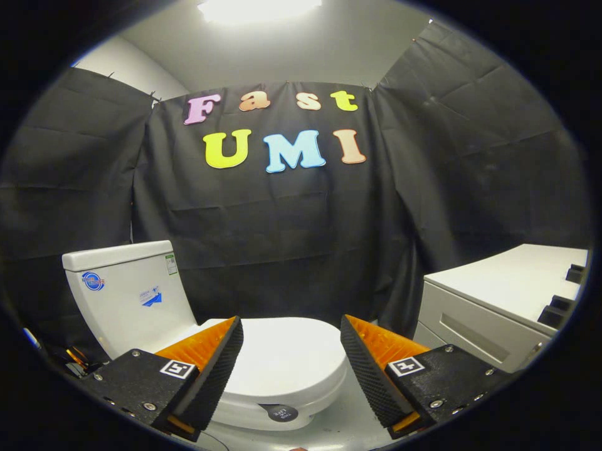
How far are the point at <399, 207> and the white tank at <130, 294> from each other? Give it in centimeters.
Roughly 127.0cm in a straight line.
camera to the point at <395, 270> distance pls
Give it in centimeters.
Maybe 110.6cm.
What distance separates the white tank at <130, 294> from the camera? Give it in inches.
12.5in or so.
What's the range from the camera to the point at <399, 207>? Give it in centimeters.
About 109.9cm from the camera.
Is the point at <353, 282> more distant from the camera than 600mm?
Yes
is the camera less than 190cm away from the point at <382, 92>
Yes
